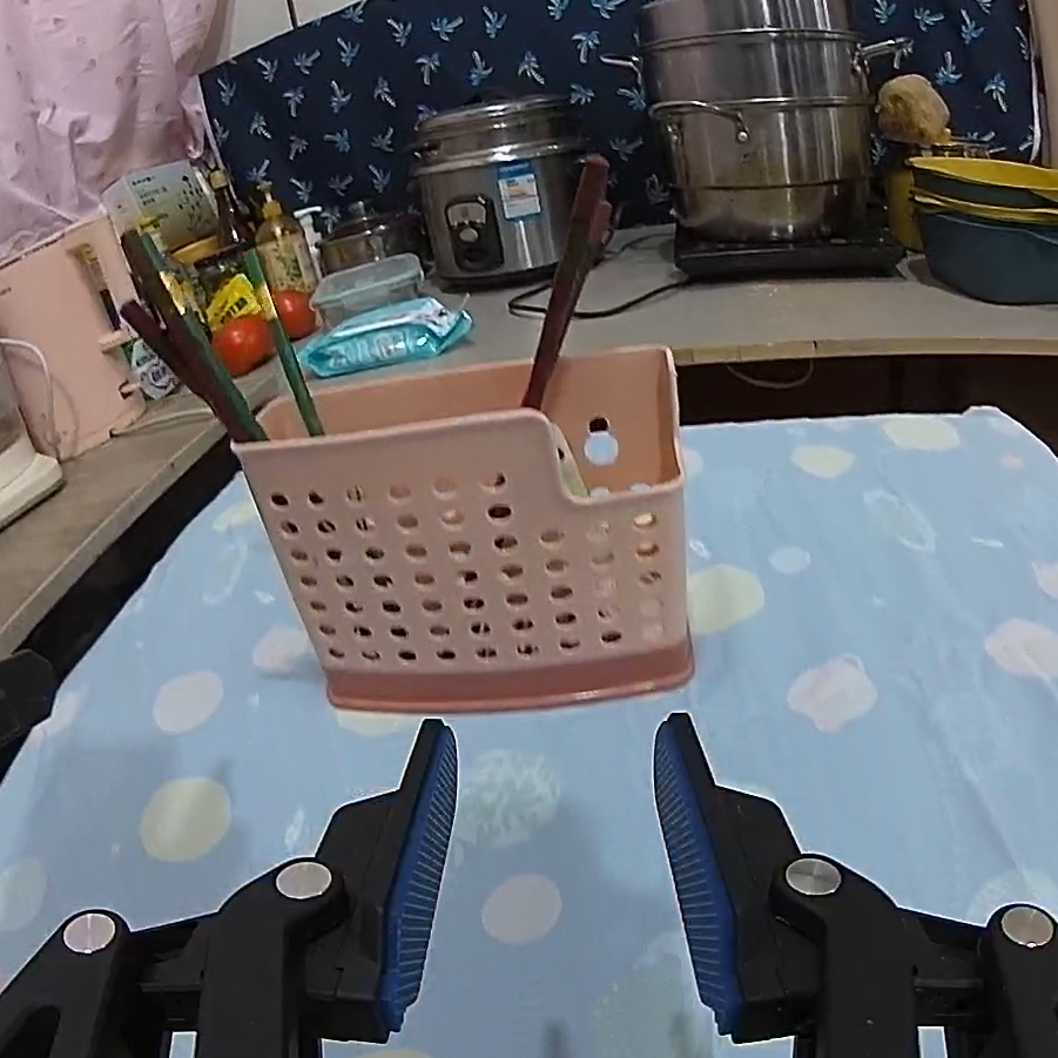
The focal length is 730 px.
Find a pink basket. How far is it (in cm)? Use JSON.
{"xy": [447, 580], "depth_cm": 30.7}
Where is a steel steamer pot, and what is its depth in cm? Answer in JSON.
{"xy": [755, 72], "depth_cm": 65.6}
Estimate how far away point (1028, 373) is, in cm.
68.4
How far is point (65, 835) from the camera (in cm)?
30.2
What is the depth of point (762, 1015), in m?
0.062
